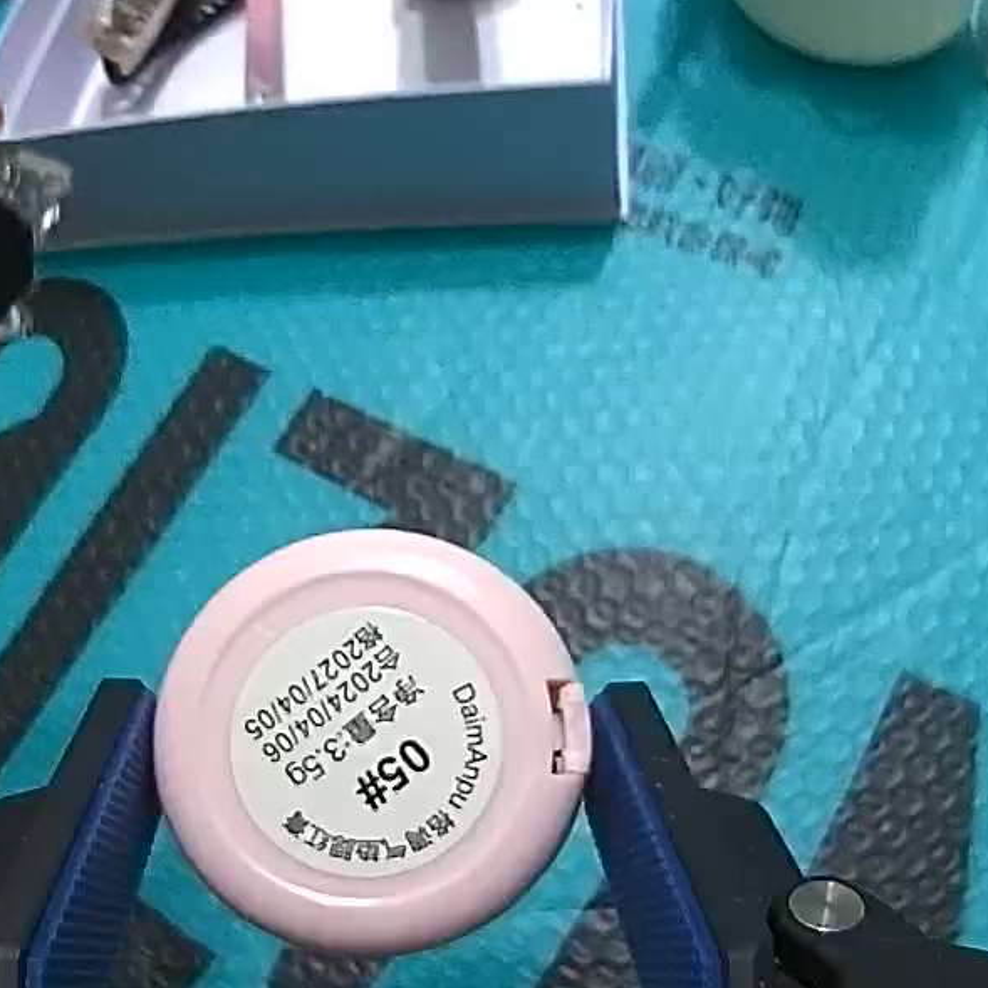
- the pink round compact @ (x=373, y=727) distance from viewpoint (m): 0.11
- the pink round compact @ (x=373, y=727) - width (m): 0.05
